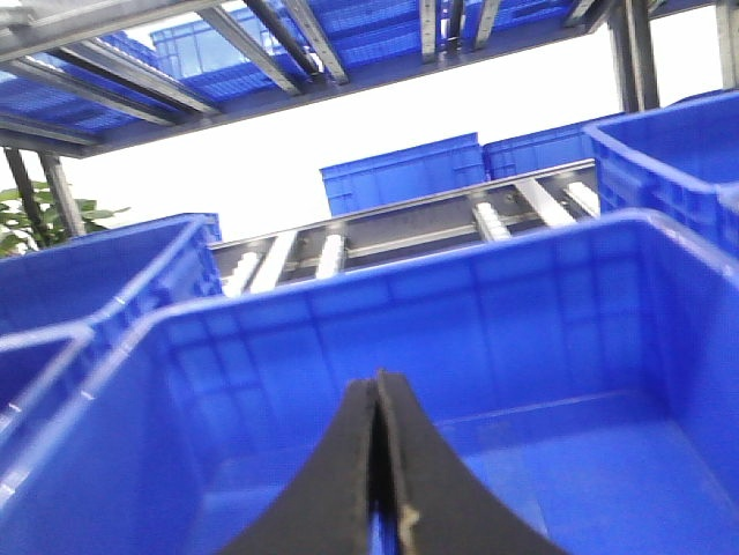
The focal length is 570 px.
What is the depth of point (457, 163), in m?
1.494
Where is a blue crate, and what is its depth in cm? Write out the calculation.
Position in the image: (445, 164)
Edges: (327, 192), (481, 156)
Size in the image = sqrt((481 - 327)^2 + (192 - 156)^2) = 158 px
Physical size ≈ 41.7 cm
Depth = focal length * physical size / size in the image = 570 * 41.7 / 158 = 150.4 cm
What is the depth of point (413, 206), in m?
1.139
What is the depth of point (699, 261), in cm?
36.4
